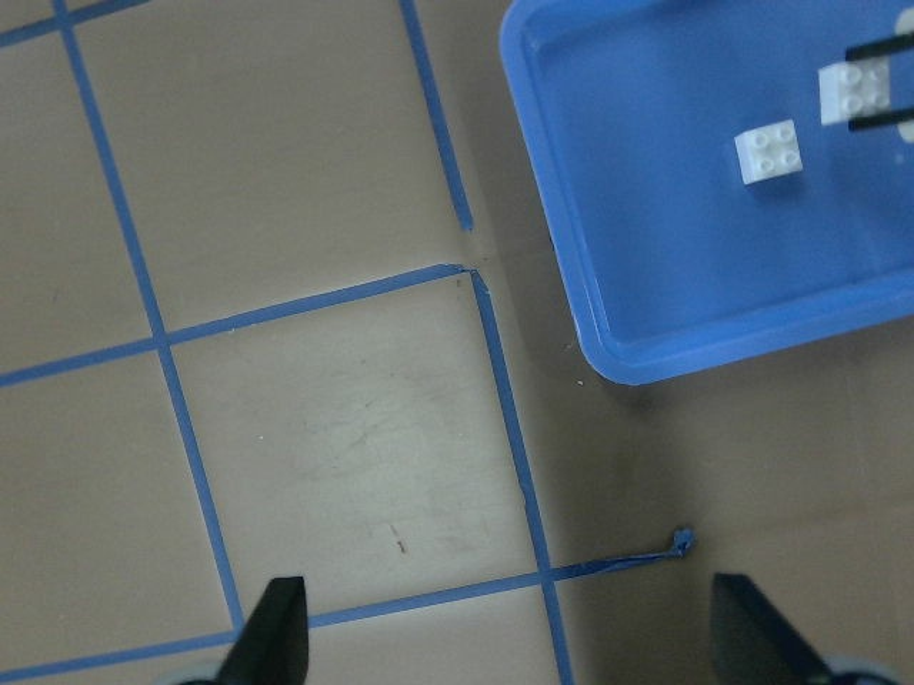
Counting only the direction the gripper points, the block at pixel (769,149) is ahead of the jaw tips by 29.6 centimetres.
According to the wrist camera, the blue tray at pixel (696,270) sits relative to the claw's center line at 7.7 centimetres up.
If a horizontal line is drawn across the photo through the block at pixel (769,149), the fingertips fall below it.
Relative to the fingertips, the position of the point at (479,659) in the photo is lower.
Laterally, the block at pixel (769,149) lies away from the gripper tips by 19.3 centimetres right.
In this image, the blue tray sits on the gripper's right.
